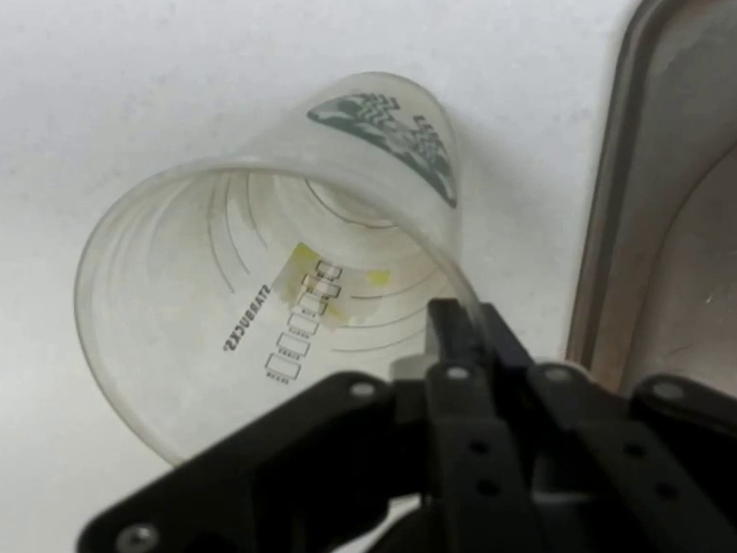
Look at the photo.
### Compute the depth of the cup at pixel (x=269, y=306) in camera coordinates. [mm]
Maybe 224 mm.

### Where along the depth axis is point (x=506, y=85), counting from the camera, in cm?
Roughly 24.6 cm from the viewpoint.

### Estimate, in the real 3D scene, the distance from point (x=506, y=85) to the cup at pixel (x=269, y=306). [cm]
Roughly 11.6 cm.

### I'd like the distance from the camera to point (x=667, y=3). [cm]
Estimated at 22.4 cm.

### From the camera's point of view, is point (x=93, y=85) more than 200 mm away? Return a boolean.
true

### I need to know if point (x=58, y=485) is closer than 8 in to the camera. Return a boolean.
false

